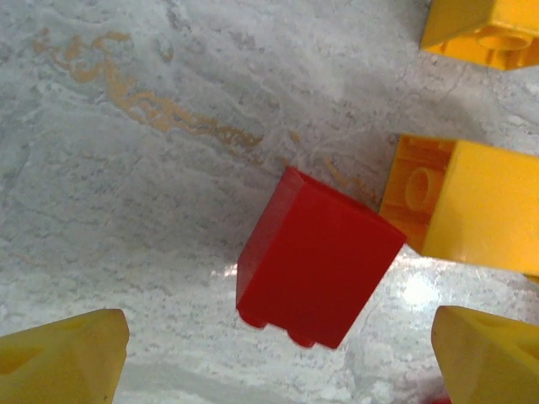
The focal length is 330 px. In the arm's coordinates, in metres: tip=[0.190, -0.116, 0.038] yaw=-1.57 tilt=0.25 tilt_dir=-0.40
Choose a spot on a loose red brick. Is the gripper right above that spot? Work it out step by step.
Loose red brick: pixel (316, 261)
Spot straight below the gripper: (278, 326)
Error right in the image ≈ 0.010 m
Error up in the image ≈ 0.021 m
Image right, in the arm's axes = (cos(yaw), sin(yaw)) = (cos(-1.57), sin(-1.57)) = (0.001, -1.000)
Image up, in the arm's axes = (-sin(yaw), cos(yaw)) = (1.000, 0.001)
Move = error right · image right + error up · image up = 0.010 · (0.001, -1.000) + 0.021 · (1.000, 0.001) = (0.021, -0.010) m
Goal = tip + move = (0.190, -0.116) + (0.021, -0.010) = (0.211, -0.126) m
Distance to move = √(0.021² + (-0.010)²) = 0.023 m
Lined up (within 0.02 m)? 0.023 ≥ 0.02, so no
